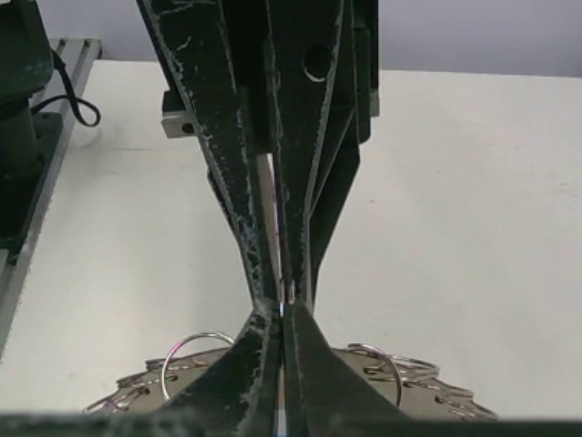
How far off is the surface at (x=120, y=388) from the surface at (x=311, y=85)?
A: 55 cm
B: 12 cm
C: 25 cm
-> C
From the camera, how far is the surface at (x=287, y=220)?
A: 16 cm
B: 8 cm
-> A
Now find how far the surface at (x=287, y=220) is from the surface at (x=300, y=152).
-> 2 cm.
Which sits further from the lens, the surface at (x=120, y=388) or the surface at (x=481, y=134)?
A: the surface at (x=120, y=388)
B: the surface at (x=481, y=134)
-> B
